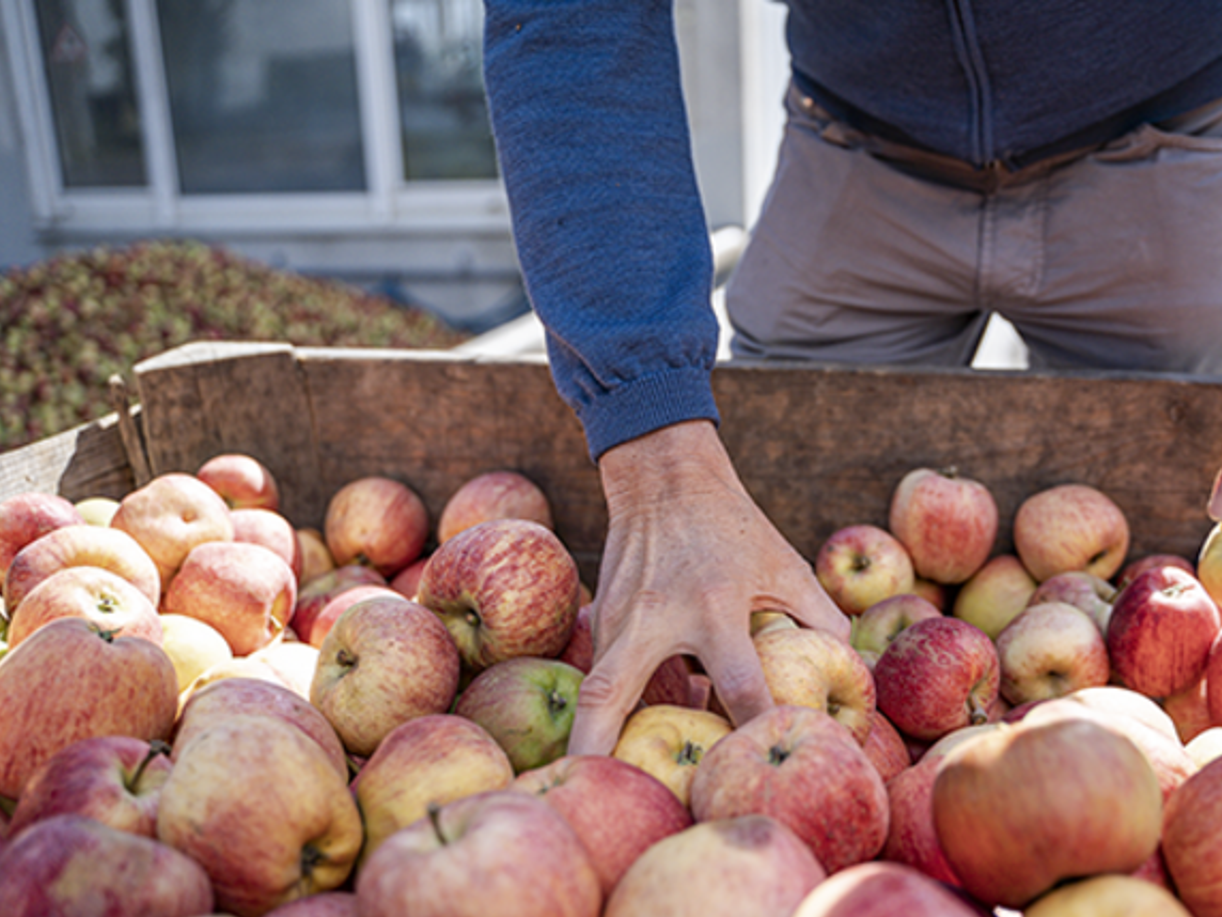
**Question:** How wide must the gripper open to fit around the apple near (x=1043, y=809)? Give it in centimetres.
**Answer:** about 7.1 cm

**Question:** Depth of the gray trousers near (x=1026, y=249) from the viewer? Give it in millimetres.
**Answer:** about 896 mm

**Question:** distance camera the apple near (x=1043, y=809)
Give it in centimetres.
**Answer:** about 41.2 cm

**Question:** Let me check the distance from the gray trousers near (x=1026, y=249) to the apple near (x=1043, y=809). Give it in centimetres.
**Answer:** about 55.3 cm

